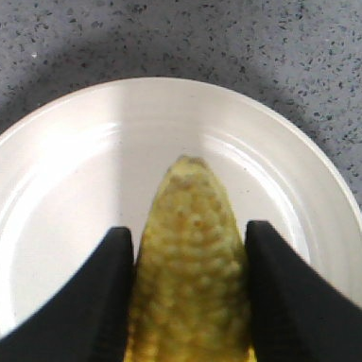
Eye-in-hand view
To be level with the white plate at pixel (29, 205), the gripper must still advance 3.5 in.
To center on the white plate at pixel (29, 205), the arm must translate left.
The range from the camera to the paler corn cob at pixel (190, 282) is 3.8 in.
